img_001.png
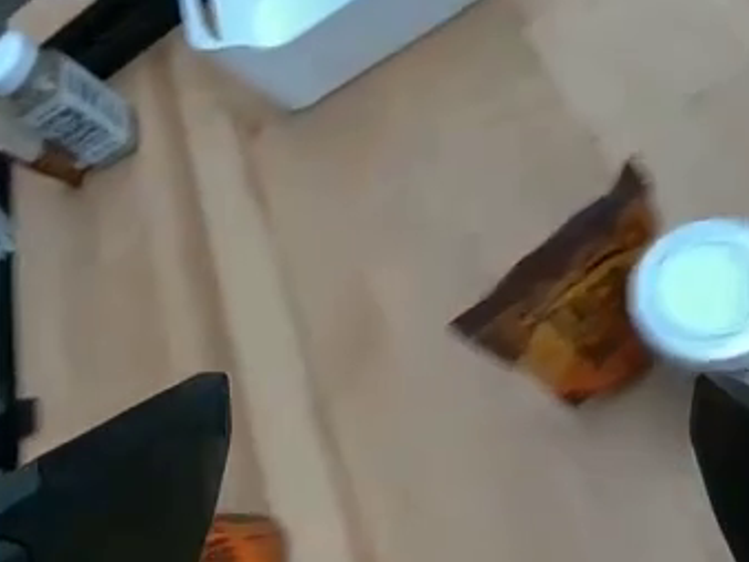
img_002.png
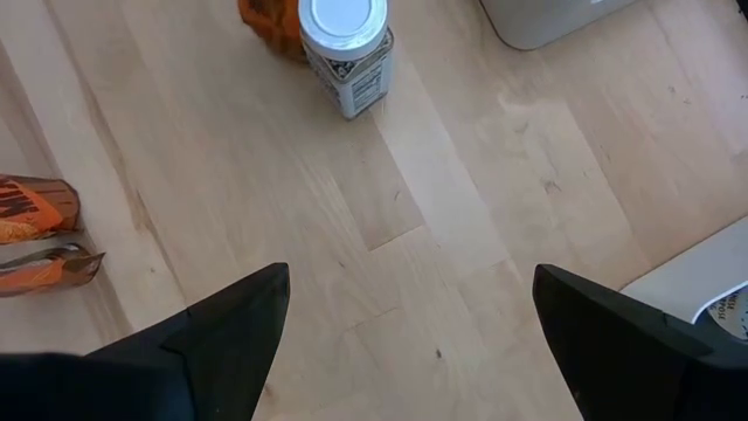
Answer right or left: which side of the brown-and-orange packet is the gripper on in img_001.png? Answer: left
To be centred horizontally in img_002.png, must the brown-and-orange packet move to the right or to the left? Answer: right
